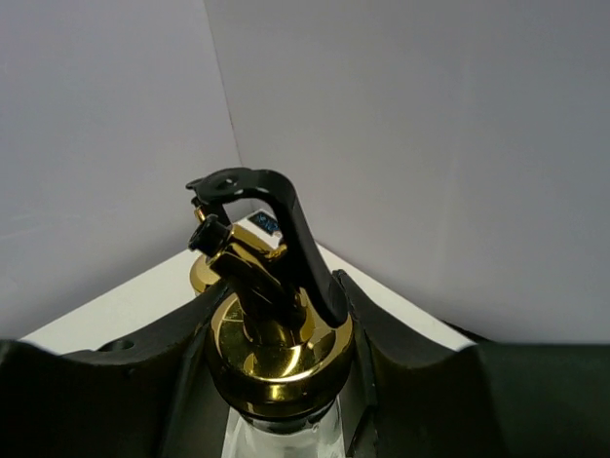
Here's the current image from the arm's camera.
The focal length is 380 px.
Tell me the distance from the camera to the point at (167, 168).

59.3 cm

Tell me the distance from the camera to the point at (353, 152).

47.4 cm

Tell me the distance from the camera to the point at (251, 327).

9.2 cm

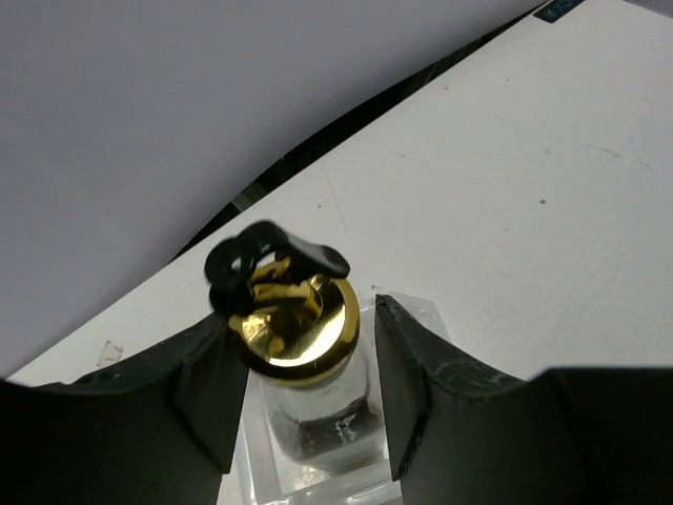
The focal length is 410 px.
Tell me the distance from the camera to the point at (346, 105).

53.5 cm

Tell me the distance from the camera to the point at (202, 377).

9.0 cm

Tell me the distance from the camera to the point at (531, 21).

59.3 cm

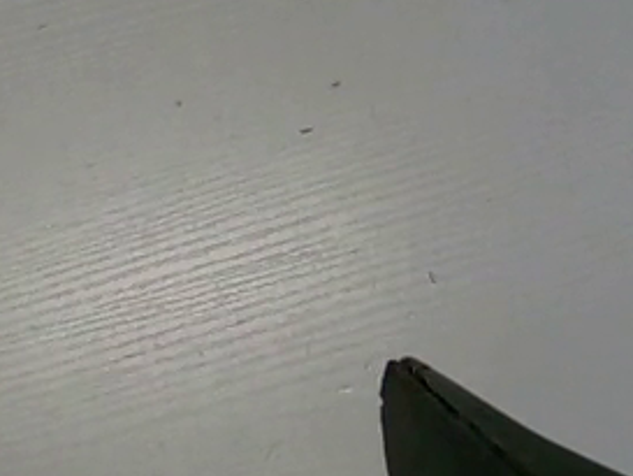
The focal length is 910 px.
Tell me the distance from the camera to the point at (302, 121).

35.7 cm

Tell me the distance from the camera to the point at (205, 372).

33.8 cm

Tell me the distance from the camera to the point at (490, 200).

35.0 cm

